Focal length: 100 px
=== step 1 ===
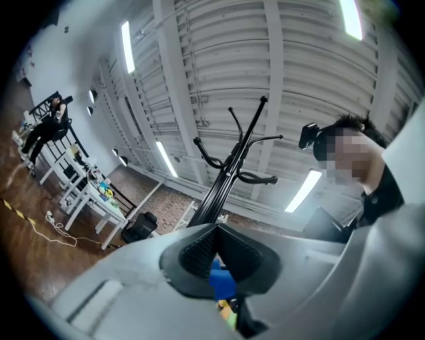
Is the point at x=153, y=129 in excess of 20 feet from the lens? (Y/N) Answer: N
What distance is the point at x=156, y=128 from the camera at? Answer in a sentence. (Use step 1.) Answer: Seen from the camera, the point at x=156, y=128 lies at a depth of 9.0 feet.
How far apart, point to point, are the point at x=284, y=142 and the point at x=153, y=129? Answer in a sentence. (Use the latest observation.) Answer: distance from the point at x=284, y=142 to the point at x=153, y=129 is roughly 12.0 feet
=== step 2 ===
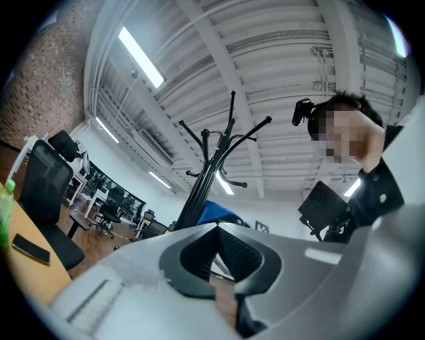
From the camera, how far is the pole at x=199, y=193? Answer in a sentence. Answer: From the viewpoint of this photo, the pole at x=199, y=193 is 0.9 feet away.
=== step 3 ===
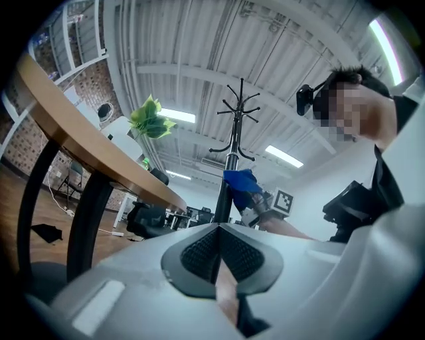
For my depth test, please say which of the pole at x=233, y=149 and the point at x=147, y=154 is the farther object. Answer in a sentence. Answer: Of the pole at x=233, y=149 and the point at x=147, y=154, the more distant from the viewpoint is the point at x=147, y=154.
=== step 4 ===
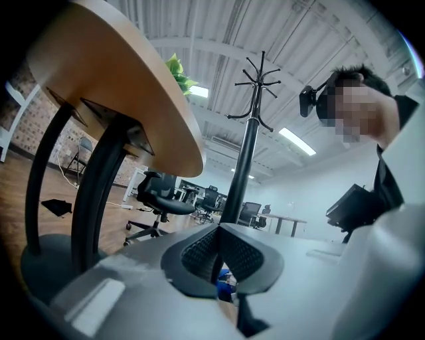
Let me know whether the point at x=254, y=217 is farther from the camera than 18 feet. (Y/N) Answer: N
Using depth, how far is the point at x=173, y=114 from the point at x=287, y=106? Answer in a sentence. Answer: The estimated distance from the point at x=287, y=106 to the point at x=173, y=114 is 8.9 feet.
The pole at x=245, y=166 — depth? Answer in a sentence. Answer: The z-distance from the camera to the pole at x=245, y=166 is 1.0 feet.
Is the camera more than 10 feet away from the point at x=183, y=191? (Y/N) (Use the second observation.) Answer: Y
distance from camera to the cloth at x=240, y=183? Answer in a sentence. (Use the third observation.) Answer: The photo places the cloth at x=240, y=183 at a depth of 0.9 feet.
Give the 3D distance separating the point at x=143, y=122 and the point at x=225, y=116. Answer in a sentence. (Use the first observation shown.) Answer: A straight line from the point at x=143, y=122 to the point at x=225, y=116 would be 8.7 feet long.
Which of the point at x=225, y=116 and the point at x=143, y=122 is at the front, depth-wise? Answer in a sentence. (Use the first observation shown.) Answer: Of the point at x=225, y=116 and the point at x=143, y=122, nearest the camera position is the point at x=225, y=116.
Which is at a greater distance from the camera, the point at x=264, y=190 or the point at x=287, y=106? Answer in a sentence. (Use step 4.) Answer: Looking at the point at x=264, y=190 and the point at x=287, y=106, the one further back is the point at x=264, y=190.
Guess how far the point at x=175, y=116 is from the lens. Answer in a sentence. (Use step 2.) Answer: The camera sees the point at x=175, y=116 at a depth of 6.5 feet.
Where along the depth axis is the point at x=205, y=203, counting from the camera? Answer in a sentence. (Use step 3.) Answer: In camera coordinates, the point at x=205, y=203 has a depth of 16.8 feet.
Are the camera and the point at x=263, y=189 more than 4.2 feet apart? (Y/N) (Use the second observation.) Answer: Y
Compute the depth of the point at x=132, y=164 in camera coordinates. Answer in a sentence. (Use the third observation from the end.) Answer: Seen from the camera, the point at x=132, y=164 lies at a depth of 12.3 feet.
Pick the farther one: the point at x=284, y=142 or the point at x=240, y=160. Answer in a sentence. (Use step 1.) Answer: Of the two, the point at x=284, y=142 and the point at x=240, y=160, the farther is the point at x=284, y=142.
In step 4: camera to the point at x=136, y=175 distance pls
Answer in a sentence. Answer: The distance between the lens and the point at x=136, y=175 is 6.5 feet.
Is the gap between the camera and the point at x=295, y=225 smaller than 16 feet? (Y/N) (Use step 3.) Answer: Y
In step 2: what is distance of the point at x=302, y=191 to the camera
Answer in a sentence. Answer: The distance between the lens and the point at x=302, y=191 is 8.7 feet.
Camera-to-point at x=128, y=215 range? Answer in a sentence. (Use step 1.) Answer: Measured from the camera, the point at x=128, y=215 is 9.2 feet away.
